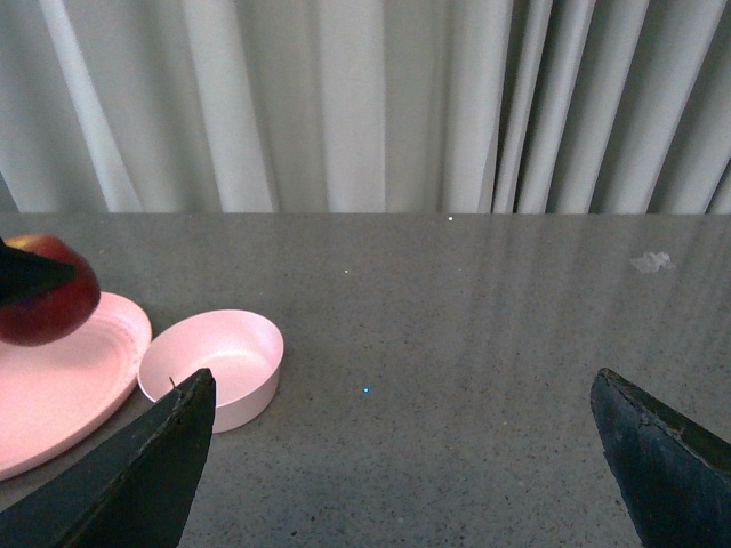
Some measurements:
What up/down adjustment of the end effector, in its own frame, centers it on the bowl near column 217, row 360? Down: 8.4 in.
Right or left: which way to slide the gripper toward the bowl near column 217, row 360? Left.
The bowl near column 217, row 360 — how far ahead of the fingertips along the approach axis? 10.2 in.
